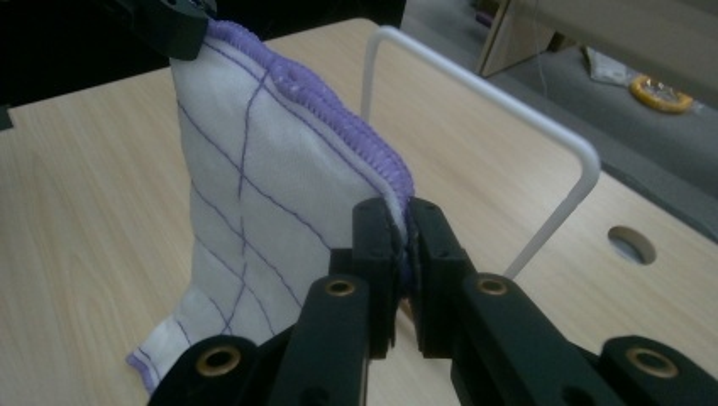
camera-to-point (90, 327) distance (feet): 0.9
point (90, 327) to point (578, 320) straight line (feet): 1.3
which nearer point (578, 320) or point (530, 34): point (578, 320)
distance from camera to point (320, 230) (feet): 0.4
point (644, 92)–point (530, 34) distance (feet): 2.0
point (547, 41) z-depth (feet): 6.3
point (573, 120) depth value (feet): 5.4
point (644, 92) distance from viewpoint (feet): 5.8
